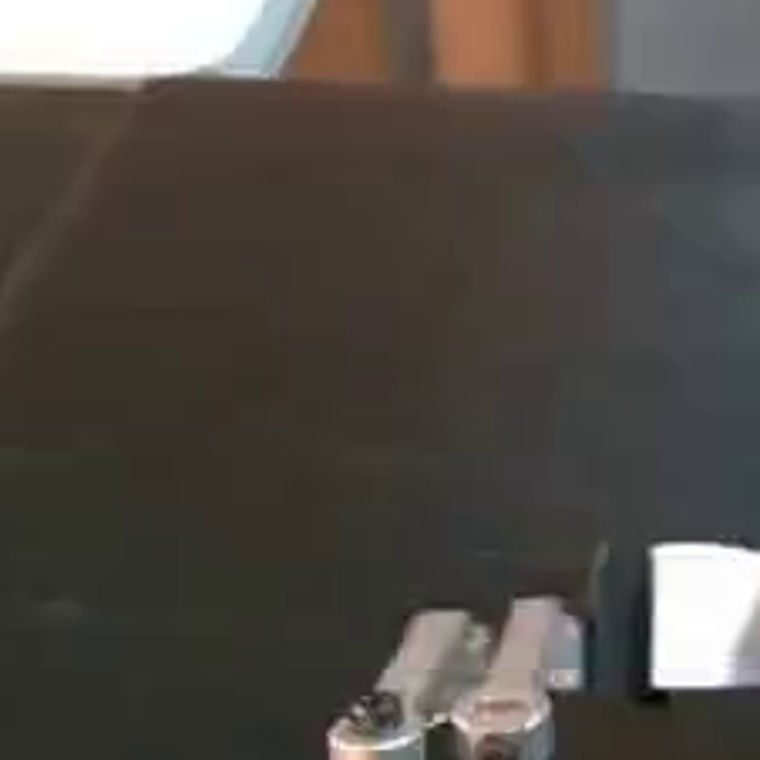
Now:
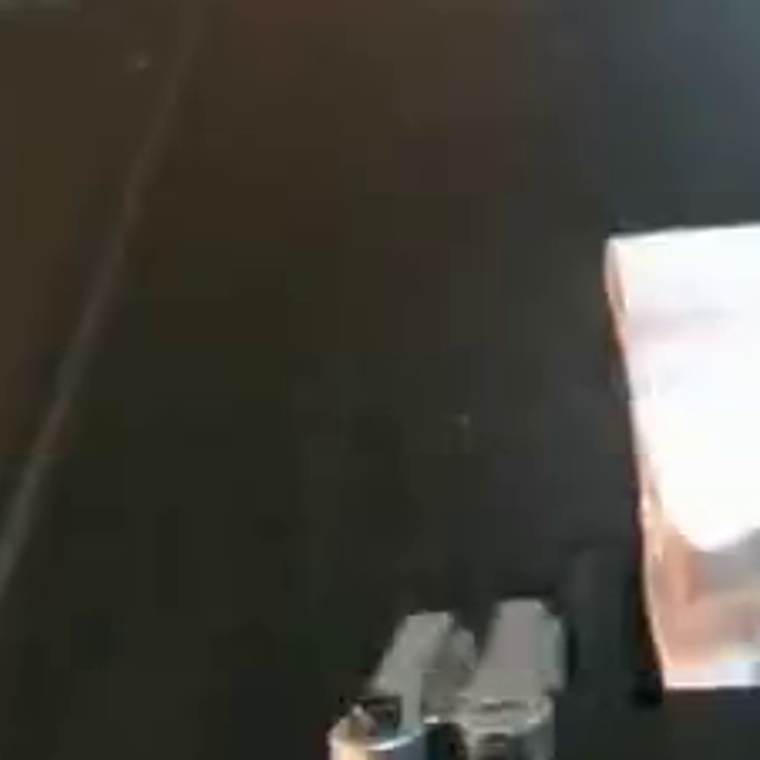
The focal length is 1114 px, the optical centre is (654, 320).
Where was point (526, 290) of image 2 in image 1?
out of view
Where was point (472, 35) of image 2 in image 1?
[500, 393]
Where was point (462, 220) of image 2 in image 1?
out of view
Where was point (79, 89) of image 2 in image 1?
out of view
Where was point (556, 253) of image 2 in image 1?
out of view
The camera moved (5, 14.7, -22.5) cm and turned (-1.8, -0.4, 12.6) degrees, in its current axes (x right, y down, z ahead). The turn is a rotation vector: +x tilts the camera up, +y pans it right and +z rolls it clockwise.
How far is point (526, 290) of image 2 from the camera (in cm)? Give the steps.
In image 1: out of view, so can't triangulate
Depth ≈ 37.0 cm
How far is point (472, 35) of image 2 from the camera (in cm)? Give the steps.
In image 1: (500, 393)
Lens distortion: small
With the camera's turn undone = (500, 393) rotated by (1.8, 0.4, -12.6) degrees = (524, 389)
Parallax in y = 389 − 35 = 354 px
Pixels from centre = 389 − 320 = 69 px
Depth = (focal length × move down − pixels from centre × move ahead) / parallax = (1114 × 14.7 − 69 × (-22.5)) / 354 = (16375.8 − (-1552.5)) / 354 = 17928.3 / 354 = 50.6 cm
